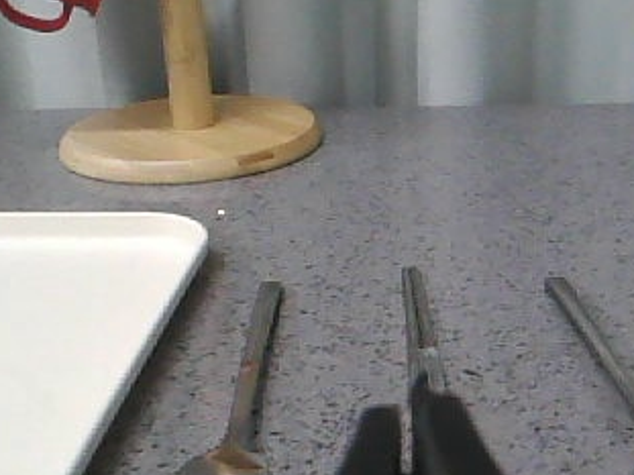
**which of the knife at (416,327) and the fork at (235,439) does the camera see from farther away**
The knife.

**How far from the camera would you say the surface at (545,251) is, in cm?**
43.3 centimeters.

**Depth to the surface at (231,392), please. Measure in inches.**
13.4 inches.

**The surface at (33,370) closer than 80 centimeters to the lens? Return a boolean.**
True

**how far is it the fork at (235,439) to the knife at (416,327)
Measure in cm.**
9.4 centimeters.

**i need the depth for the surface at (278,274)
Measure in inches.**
16.7 inches.

